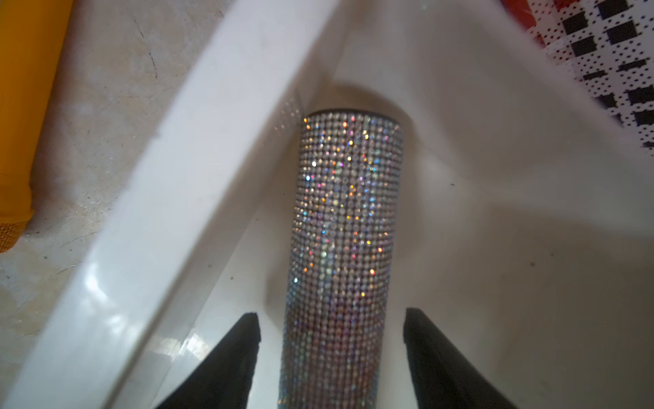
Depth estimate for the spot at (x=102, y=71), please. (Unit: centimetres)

That's 21.1 cm.

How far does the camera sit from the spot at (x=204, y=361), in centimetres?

It's roughly 6.6 cm from the lens.

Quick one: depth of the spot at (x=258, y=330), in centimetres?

9.7 cm, roughly.

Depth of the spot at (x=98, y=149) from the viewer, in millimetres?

It's 217 mm away.

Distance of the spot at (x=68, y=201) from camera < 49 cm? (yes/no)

Yes.

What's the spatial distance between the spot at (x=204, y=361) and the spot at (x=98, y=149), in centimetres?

About 25.2 cm.

